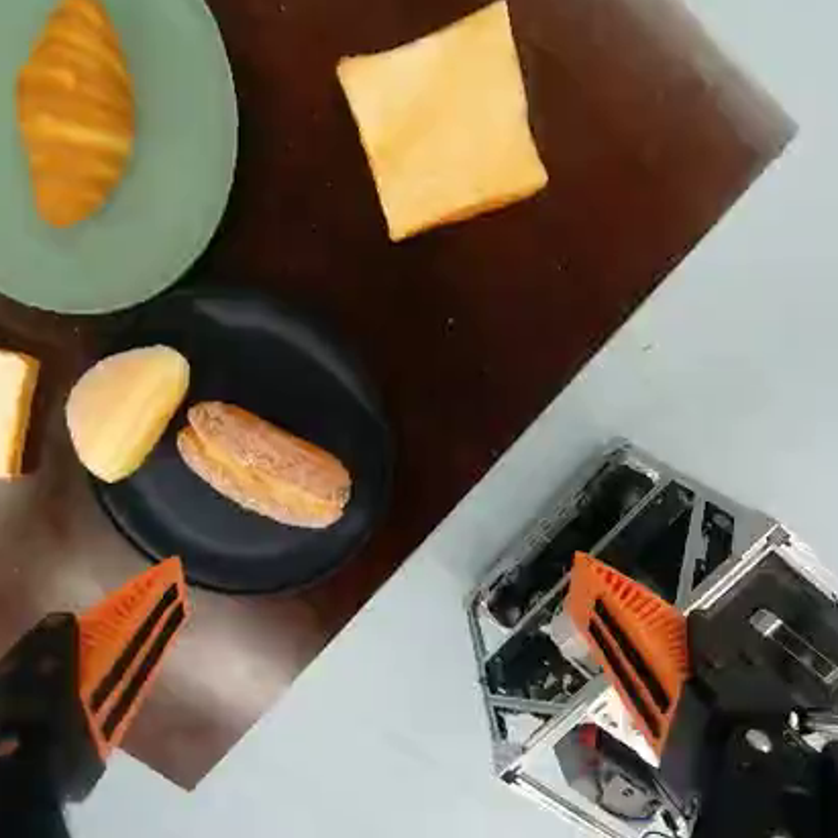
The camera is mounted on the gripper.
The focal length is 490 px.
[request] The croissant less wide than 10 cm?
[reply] Yes
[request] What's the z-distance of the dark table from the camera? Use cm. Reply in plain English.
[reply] Judging by eye, the dark table is 38.3 cm from the camera.
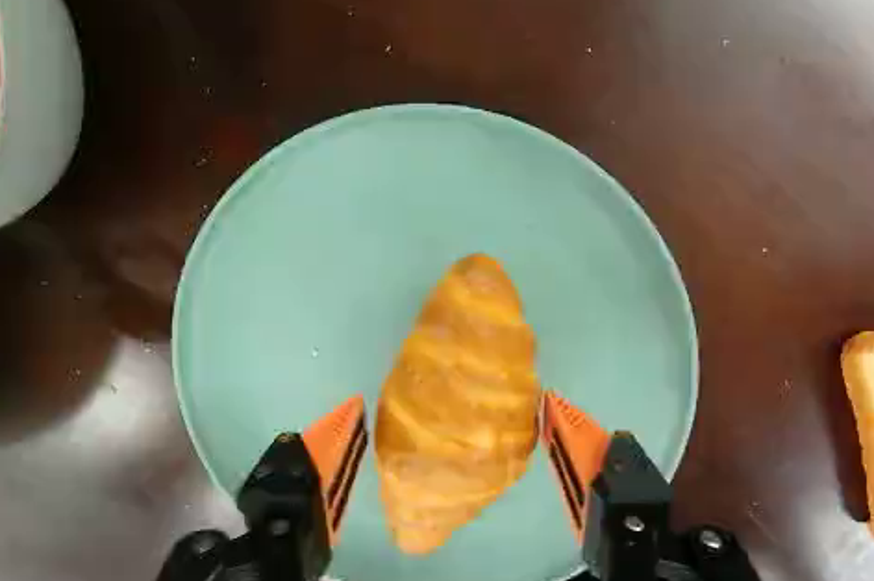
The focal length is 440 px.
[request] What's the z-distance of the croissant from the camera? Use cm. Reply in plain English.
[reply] Judging by eye, the croissant is 16.2 cm from the camera.
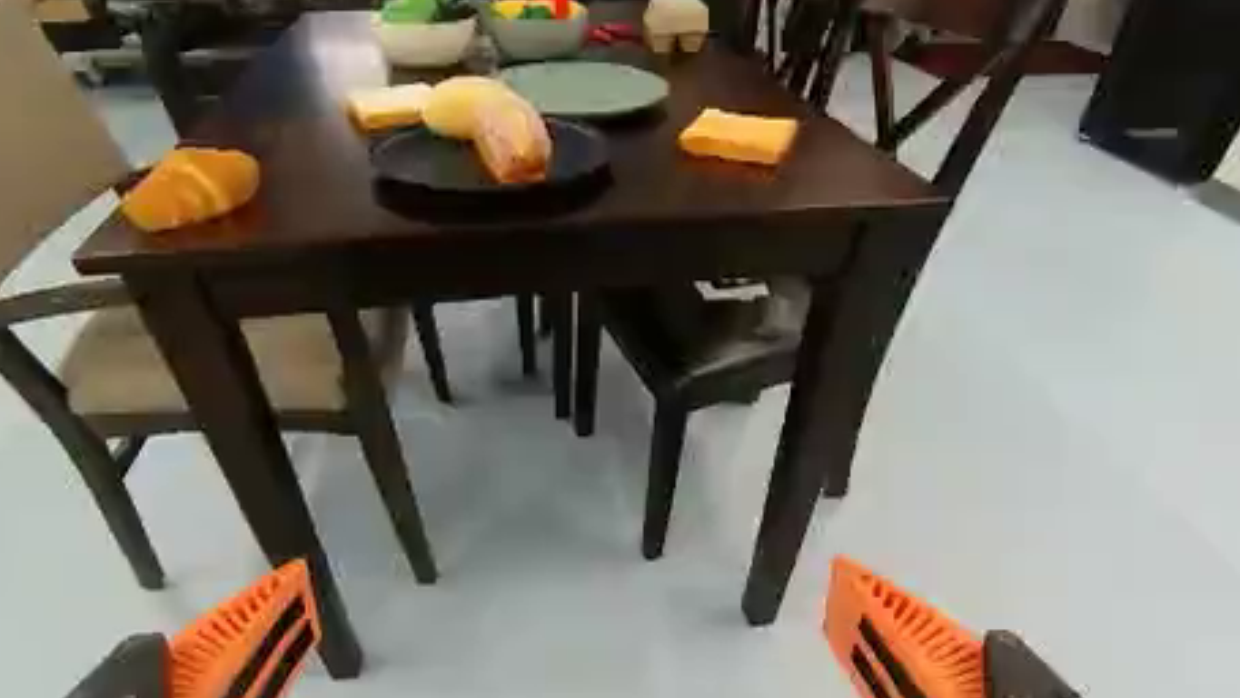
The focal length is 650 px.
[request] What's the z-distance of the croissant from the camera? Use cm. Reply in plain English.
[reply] Judging by eye, the croissant is 57.0 cm from the camera.
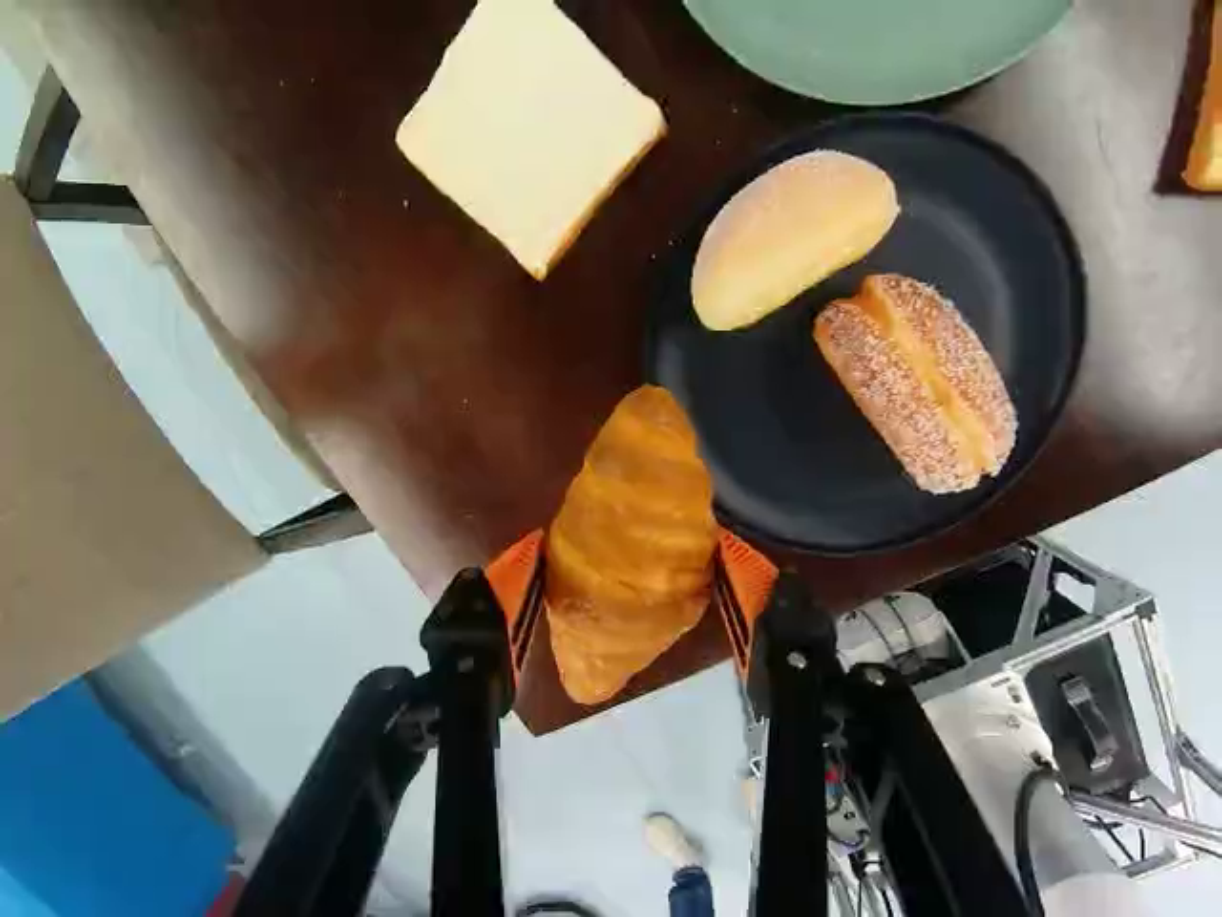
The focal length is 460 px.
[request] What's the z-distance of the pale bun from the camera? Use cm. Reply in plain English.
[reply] Judging by eye, the pale bun is 22.1 cm from the camera.
